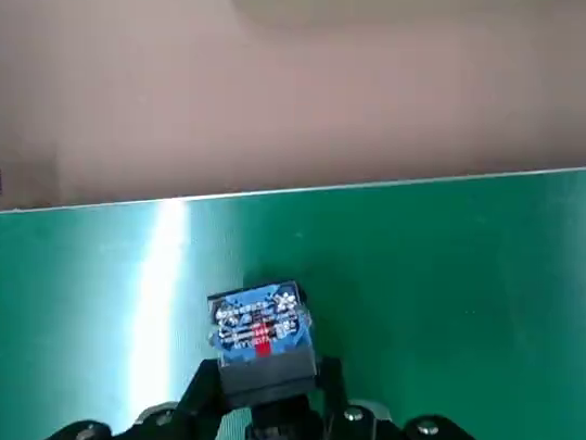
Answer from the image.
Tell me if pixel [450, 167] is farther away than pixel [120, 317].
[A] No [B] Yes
B
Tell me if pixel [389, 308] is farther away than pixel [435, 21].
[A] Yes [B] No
B
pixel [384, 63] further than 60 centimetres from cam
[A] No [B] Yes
A
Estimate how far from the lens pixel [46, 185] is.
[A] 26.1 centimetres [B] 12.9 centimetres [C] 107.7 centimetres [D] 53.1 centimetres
A
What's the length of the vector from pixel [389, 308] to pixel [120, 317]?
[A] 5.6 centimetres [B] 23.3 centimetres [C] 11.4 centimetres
C
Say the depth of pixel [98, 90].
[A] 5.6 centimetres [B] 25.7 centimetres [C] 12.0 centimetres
B
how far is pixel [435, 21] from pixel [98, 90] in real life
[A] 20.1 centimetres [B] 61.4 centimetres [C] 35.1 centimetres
A
